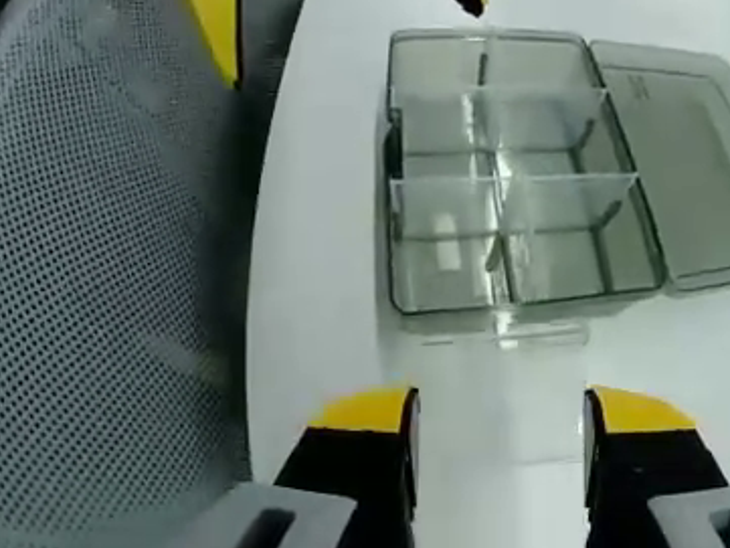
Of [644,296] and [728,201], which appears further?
[728,201]

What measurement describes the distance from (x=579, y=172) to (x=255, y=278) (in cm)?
19.1

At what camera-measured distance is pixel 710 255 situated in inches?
6.24

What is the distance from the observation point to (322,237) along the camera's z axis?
0.228 m

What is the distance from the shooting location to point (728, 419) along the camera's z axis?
6.18 inches

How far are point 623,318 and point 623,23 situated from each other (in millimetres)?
258

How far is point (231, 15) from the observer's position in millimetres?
98

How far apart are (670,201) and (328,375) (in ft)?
0.634

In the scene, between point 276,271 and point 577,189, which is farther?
point 276,271

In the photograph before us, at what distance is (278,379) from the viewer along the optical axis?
206mm

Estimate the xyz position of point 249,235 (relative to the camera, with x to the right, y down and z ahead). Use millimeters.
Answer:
(-72, -21, 259)

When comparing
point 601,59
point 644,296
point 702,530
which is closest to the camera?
point 702,530

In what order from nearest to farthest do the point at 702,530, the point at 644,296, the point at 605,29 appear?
the point at 702,530 < the point at 644,296 < the point at 605,29

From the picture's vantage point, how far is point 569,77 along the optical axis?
0.714ft

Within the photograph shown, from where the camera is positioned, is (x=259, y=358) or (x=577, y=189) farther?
(x=259, y=358)

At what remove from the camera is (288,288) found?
0.221m

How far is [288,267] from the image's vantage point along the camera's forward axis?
225 millimetres

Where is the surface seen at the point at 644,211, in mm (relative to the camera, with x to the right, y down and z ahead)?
(123, -25, 159)

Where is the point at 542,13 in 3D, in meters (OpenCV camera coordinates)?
(0.134, -0.209, 0.272)

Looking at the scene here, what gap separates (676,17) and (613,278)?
0.294 meters

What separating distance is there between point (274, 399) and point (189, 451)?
0.179 ft

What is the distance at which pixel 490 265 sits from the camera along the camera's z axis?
207 millimetres
